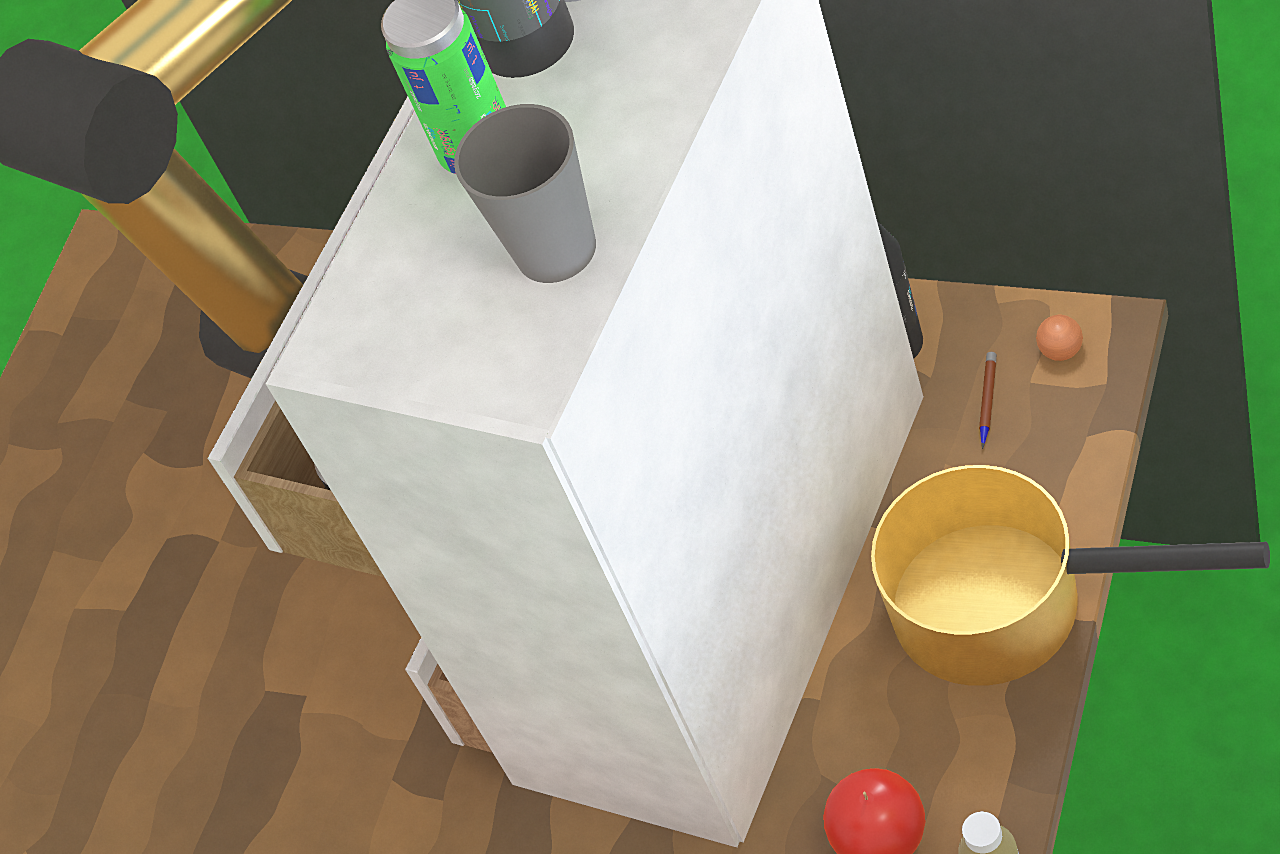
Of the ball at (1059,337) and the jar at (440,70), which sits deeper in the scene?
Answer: ball
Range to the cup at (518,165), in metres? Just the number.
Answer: 1.80
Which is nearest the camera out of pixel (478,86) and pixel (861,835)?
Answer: pixel (478,86)
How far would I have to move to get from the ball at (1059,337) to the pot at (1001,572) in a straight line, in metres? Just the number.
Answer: 0.24
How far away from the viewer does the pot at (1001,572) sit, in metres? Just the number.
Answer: 2.31
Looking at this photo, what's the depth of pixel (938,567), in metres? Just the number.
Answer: 2.33
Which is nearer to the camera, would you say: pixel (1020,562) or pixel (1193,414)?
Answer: pixel (1020,562)
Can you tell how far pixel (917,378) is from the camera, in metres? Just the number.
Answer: 2.42
